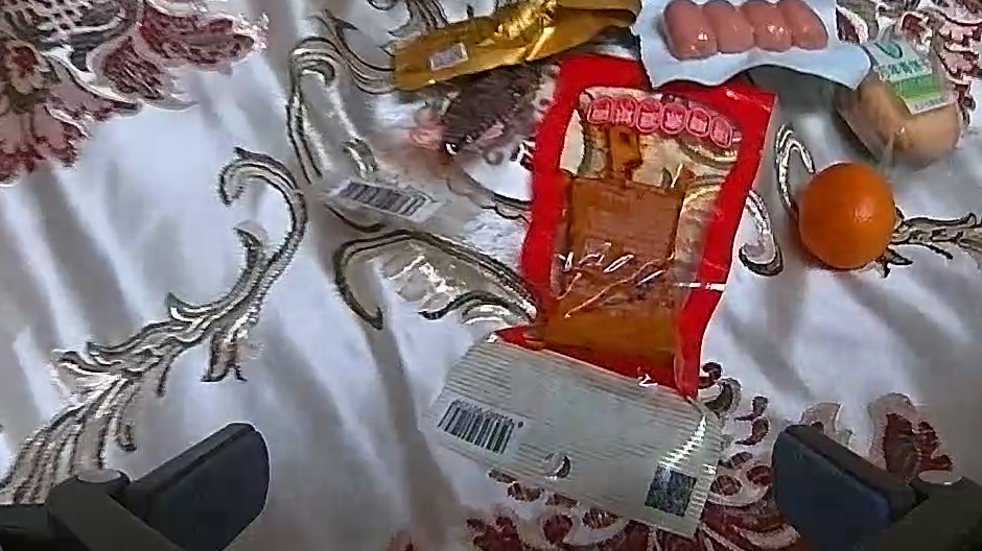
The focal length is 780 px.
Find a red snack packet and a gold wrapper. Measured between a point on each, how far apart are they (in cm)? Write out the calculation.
Red snack packet: pixel (641, 177), depth ≈ 26.0 cm
Gold wrapper: pixel (589, 3), depth ≈ 27.5 cm
Offset across the image ≈ 6.7 cm
Depth offset = 27.5 - 26.0 = 1.5 cm
Total distance = √(offset across the image² + depth offset²) = √(6.7² + 1.5²) = 6.9 cm
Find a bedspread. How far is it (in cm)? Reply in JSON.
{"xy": [31, 60], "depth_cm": 22.3}
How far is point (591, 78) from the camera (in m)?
0.28
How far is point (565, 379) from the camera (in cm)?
21.7
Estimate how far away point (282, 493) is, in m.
0.19
